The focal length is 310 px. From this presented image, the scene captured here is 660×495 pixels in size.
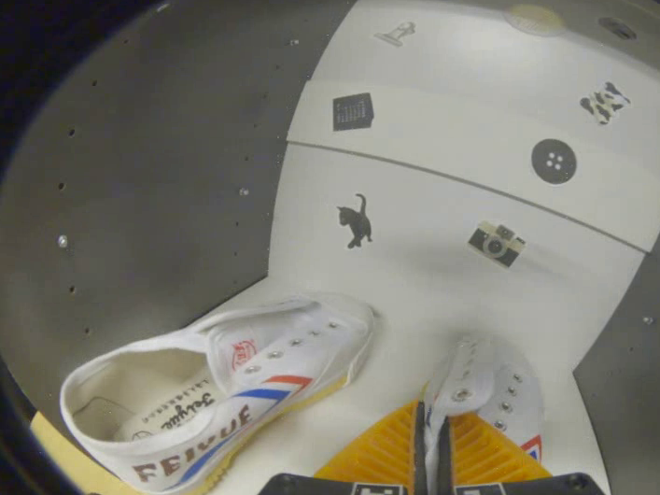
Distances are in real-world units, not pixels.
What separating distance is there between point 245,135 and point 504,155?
207mm

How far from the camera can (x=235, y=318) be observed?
0.589 ft

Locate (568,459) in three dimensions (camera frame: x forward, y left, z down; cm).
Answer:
(11.5, -15.9, 17.4)

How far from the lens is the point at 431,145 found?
22.9cm

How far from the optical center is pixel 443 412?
4.35 inches

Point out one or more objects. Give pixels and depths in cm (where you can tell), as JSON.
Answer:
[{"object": "white back panel", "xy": [466, 196], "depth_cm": 22.5}, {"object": "white cabinet floor", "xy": [418, 327], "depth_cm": 26.9}, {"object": "open shoe cabinet", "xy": [129, 188]}]

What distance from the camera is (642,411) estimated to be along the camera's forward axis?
0.293 ft

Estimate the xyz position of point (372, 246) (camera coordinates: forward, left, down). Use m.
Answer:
(0.272, -0.038, -0.002)

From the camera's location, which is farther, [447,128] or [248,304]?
[248,304]

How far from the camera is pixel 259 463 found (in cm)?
13.1

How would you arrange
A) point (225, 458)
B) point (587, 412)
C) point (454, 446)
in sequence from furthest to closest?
point (587, 412)
point (225, 458)
point (454, 446)

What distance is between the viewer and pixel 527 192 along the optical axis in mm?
200

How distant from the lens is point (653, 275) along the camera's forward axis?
13.6 cm

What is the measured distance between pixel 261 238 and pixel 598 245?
0.312 meters

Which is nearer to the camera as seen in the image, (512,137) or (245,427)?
(245,427)

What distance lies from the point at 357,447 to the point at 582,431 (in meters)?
0.208

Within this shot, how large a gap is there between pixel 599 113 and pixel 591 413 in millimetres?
297

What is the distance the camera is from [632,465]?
6.5 cm
